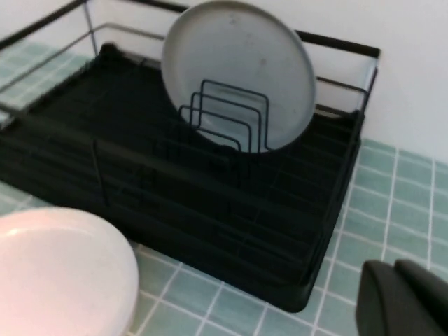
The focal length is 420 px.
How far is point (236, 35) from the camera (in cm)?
50.0
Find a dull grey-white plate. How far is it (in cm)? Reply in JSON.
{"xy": [239, 70], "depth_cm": 51.8}
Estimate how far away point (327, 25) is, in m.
0.517
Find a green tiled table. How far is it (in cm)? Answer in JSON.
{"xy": [392, 196], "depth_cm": 48.8}
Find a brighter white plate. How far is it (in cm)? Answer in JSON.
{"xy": [59, 269], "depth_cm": 38.3}
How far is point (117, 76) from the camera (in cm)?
63.0
